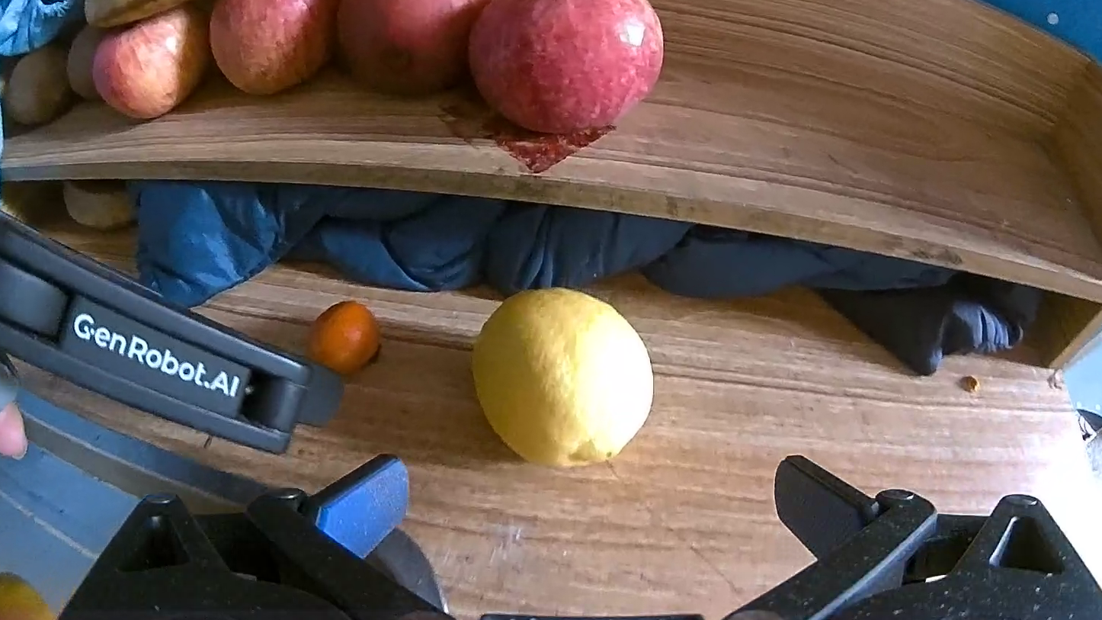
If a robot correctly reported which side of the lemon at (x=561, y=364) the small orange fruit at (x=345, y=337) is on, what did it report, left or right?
Left
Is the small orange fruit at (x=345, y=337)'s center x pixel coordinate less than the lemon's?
Yes
